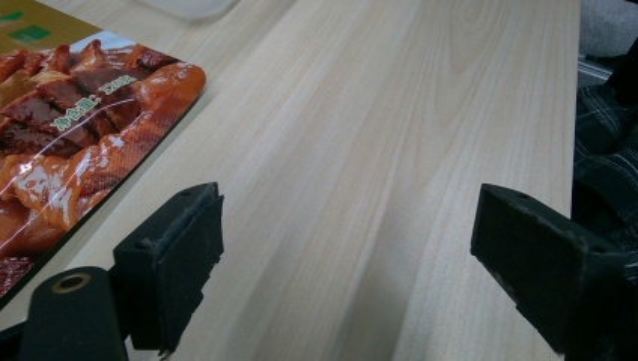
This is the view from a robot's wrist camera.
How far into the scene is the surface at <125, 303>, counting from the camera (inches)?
Approx. 2.5 inches.
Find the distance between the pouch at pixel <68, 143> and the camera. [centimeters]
Approx. 14.0 centimeters.
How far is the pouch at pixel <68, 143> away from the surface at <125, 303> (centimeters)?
Approx. 11.1 centimeters.
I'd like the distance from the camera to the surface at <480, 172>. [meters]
Approx. 0.161 meters.
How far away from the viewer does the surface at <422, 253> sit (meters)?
Approx. 0.139 meters.
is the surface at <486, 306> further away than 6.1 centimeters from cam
Yes.
